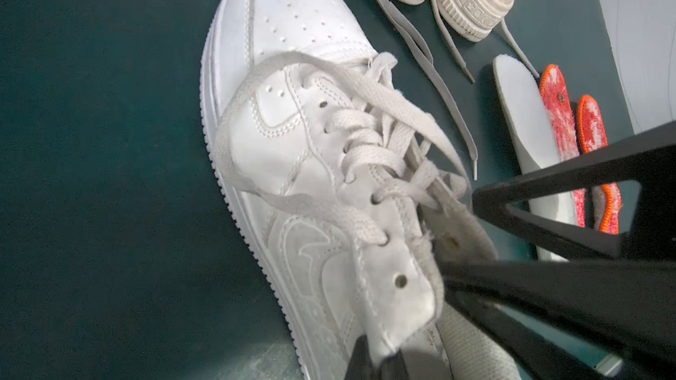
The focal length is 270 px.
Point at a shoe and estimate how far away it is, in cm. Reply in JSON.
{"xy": [342, 202], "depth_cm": 10.0}
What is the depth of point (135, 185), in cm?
13.2
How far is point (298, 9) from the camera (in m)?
0.136
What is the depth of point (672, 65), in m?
0.485
